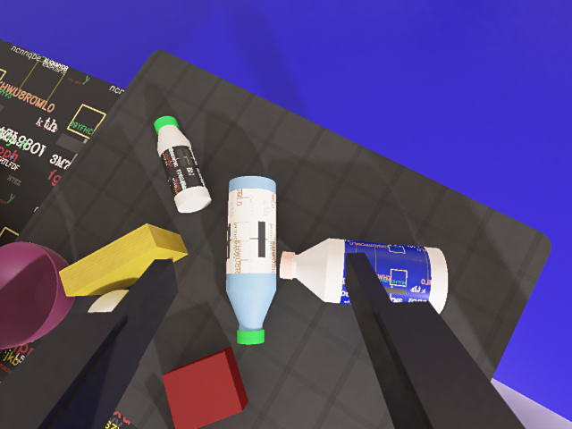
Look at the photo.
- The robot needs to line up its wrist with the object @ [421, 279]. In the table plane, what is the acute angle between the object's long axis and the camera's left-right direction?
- roughly 6°
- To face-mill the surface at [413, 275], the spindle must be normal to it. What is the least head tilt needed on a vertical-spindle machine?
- roughly 2°
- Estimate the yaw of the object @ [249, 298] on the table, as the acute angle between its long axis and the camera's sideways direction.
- roughly 89°
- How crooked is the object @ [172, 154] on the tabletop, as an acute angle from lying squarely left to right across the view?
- roughly 67°
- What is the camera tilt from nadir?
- roughly 14°
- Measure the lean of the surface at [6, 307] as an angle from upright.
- roughly 32°
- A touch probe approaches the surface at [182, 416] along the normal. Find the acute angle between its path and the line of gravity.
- roughly 0°
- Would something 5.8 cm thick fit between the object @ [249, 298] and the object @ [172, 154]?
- no
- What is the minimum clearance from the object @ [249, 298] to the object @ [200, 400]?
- roughly 1.8 cm
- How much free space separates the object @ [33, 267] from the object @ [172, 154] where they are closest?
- roughly 14.6 cm
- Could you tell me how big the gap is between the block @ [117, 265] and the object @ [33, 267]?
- roughly 1.5 cm
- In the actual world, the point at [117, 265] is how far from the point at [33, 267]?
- roughly 17.5 cm
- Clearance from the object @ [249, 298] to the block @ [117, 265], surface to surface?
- roughly 6.3 cm
